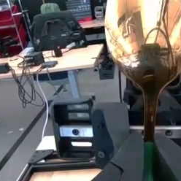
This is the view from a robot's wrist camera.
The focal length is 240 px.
1. The gold bowl @ [149, 29] is less than 20 centimetres from camera, true?
yes
2. How far apart, point to point, are the spot at [108, 90] and the gold bowl @ [149, 29]? Give it in cm. Spell it out.
three hundred twenty-four centimetres
3. How do the spot at [0, 128] and the spot at [161, 148] compare, which is closer to the camera?
the spot at [161, 148]
4. Please report the distance between the lens and the spot at [178, 157]. Give it in cm. Spell it out.
seven centimetres
5. What distance separates the spot at [108, 90] from the camera? Give it in cm. Spell it out.
three hundred thirty-three centimetres
6. Does the spot at [74, 147] sit beyond the 50 centimetres mark from the camera?
no
7. Tell me how far into the scene the spot at [60, 174] sits, measured from the camera. Give it in cm. Spell it out.
sixty-six centimetres
8. Find out if the spot at [12, 90] is farther than 300 centimetres from the camera
yes
